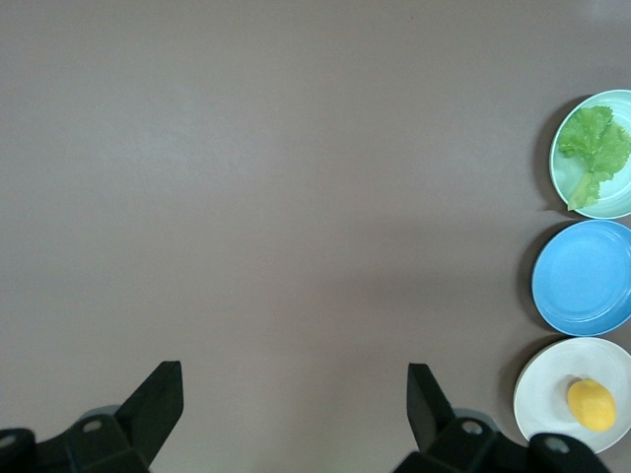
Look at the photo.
what depth is the spot at pixel (x=331, y=449) at
Measure in centimeters. -> 68.0 cm
In three-dimensional space, how far apart are the spot at pixel (x=141, y=218) and the spot at pixel (x=506, y=406) in centimeters? -> 70.8 cm
Less than 30 cm from the camera: is that where the spot at pixel (x=506, y=406) is? -> No
Give me the range from the camera to the spot at pixel (x=141, y=218). Measure in centimeters. -> 60.5 cm
